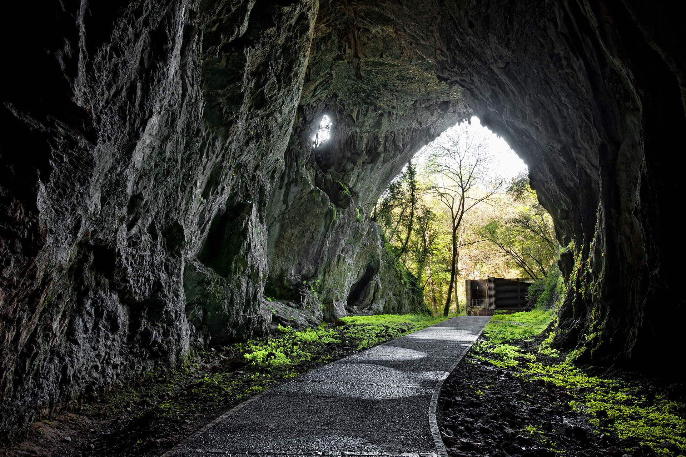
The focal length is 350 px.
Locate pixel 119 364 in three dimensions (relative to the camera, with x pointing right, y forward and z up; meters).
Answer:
(-2.61, 4.06, -1.59)

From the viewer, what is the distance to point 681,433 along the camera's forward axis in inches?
119

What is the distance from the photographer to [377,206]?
74.8 ft

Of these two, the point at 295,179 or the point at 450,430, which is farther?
the point at 295,179

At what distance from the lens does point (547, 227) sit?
2156 cm

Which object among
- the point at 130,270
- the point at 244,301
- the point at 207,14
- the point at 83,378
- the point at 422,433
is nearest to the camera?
the point at 422,433

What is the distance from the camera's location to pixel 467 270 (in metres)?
35.5

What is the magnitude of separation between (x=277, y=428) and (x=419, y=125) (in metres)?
17.2

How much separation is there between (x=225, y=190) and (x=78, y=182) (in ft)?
13.9

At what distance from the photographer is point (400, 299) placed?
21125mm

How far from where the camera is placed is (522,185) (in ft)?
59.9

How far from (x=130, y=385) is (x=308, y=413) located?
2347 mm

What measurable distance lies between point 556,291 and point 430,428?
12922 mm

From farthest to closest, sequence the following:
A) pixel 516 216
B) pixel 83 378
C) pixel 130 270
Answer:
pixel 516 216
pixel 130 270
pixel 83 378

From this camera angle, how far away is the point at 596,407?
12.5 feet

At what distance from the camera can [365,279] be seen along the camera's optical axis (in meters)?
19.8

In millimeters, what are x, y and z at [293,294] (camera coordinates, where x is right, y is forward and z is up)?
(-1718, 12000, -2272)

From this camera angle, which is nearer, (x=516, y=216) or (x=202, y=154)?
(x=202, y=154)

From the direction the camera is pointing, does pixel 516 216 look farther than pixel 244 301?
Yes

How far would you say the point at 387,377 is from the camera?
454 cm

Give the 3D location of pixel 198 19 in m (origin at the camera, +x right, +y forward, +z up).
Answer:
(-2.19, 5.27, 3.17)

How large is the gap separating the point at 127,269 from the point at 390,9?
9.85m

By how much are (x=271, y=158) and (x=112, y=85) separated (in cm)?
638
